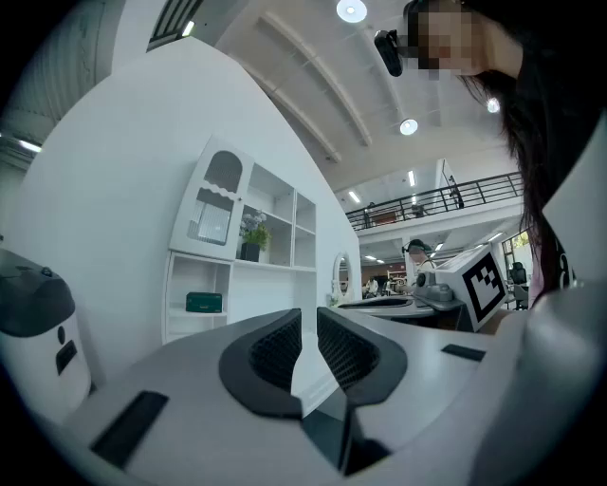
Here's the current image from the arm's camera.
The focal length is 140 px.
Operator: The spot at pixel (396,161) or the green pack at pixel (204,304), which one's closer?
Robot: green pack at pixel (204,304)
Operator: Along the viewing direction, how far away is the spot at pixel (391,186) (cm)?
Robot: 562.6
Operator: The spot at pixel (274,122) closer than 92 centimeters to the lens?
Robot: No
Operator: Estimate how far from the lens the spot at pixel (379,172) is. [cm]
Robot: 502.1
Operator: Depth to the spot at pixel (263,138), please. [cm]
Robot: 125.7
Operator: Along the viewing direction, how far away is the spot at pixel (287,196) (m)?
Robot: 1.147
